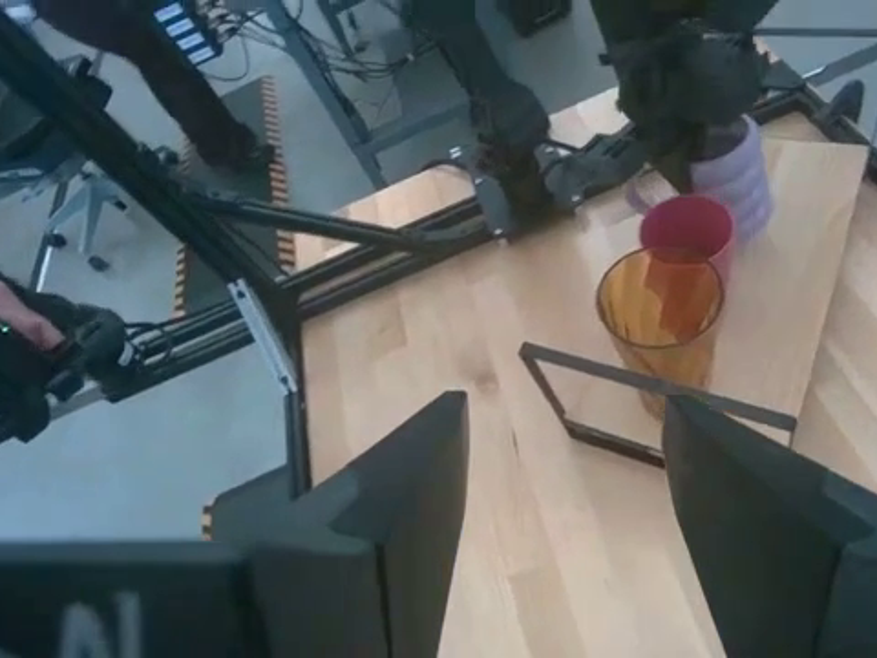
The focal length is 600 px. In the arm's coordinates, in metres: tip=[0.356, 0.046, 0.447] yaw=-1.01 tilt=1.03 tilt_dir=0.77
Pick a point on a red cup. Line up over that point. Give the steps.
Red cup: at (687, 222)
Where the gripper would land: below the image
Gap right in the image ~ 0.046 m
Gap up in the image ~ 0.330 m
Image right, in the arm's axes = (cos(yaw), sin(yaw)) = (cos(-1.01), sin(-1.01)) = (0.532, -0.847)
Image up, in the arm's axes = (-sin(yaw), cos(yaw)) = (0.847, 0.532)
Move = gap right * image right + gap up * image up = 0.046 * (0.532, -0.847) + 0.330 * (0.847, 0.532) = (0.304, 0.137) m
New position = tip + move = (0.356, 0.046) + (0.304, 0.137) = (0.660, 0.183) m
Length of the move = sqrt(0.304**2 + 0.137**2) = 0.333 m
Lined up before moving (within 0.02 m)? 0.333 >= 0.02, so no
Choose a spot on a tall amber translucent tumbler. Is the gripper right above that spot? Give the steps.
Tall amber translucent tumbler: at (658, 291)
Where the gripper would land: below the image
Gap right in the image ~ 0.011 m
Gap up in the image ~ 0.264 m
Image right, in the arm's axes = (cos(yaw), sin(yaw)) = (cos(-1.01), sin(-1.01)) = (0.532, -0.847)
Image up, in the arm's axes = (-sin(yaw), cos(yaw)) = (0.847, 0.532)
Move = gap right * image right + gap up * image up = 0.011 * (0.532, -0.847) + 0.264 * (0.847, 0.532) = (0.229, 0.131) m
New position = tip + move = (0.356, 0.046) + (0.229, 0.131) = (0.585, 0.177) m
Length of the move = sqrt(0.229**2 + 0.131**2) = 0.264 m
Lined up (within 0.02 m)? 0.264 >= 0.02, so no
